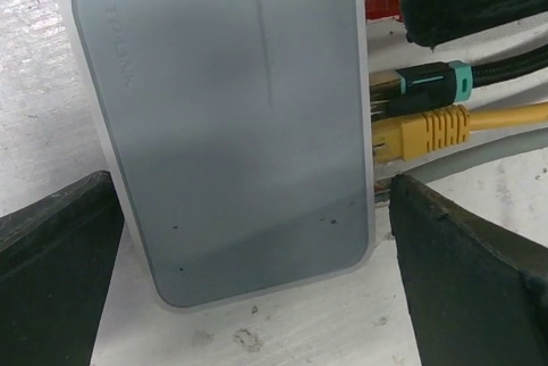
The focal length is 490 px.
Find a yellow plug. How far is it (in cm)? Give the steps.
Pixel: (418, 134)
Edges: (416, 113), (425, 154)
Size in the image = √((425 - 416)² + (154 - 113)²) = 42 px
Real size ≈ 1.3 cm
Depth = focal length · real size / size in the image = 490 · 1.3 / 42 = 15.2 cm
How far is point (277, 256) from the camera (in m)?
0.14
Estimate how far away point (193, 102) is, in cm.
11.9
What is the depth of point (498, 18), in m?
0.10
